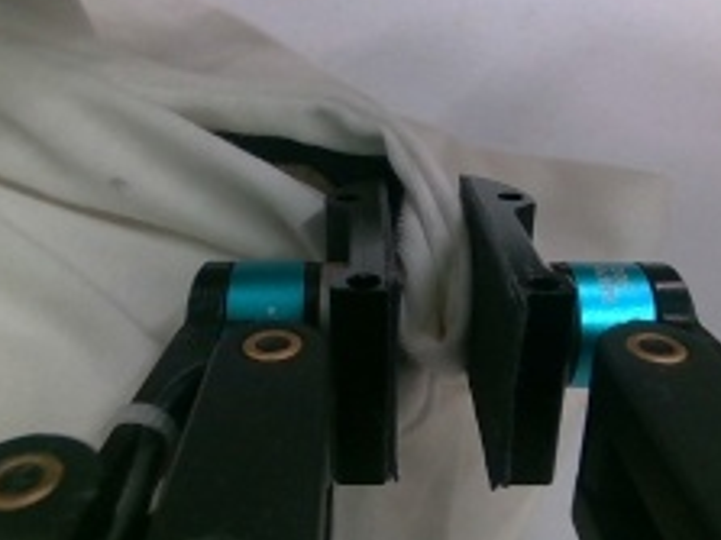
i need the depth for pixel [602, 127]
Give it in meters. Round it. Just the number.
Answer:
0.17
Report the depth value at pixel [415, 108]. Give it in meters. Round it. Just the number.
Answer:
0.16
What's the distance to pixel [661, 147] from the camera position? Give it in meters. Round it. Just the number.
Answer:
0.17
